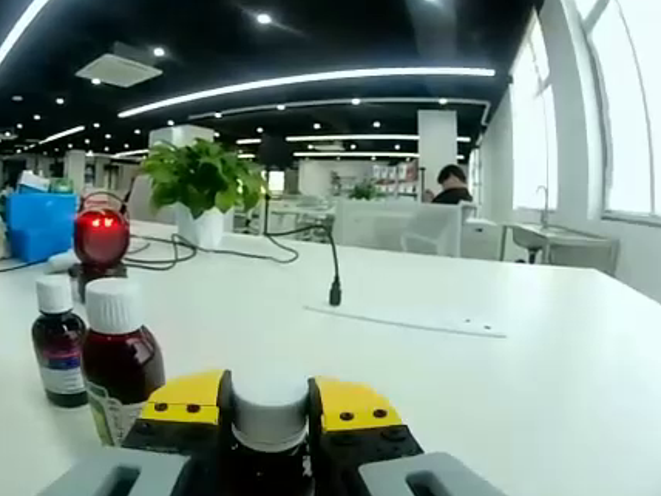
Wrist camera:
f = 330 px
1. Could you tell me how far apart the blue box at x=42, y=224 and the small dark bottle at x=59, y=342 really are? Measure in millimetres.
531 mm
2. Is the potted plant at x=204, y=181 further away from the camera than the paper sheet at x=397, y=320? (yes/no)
Yes
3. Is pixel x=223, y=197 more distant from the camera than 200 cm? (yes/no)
No
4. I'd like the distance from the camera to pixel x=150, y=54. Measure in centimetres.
308 cm
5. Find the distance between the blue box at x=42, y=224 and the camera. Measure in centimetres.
48 cm
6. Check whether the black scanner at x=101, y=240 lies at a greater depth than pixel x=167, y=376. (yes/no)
Yes
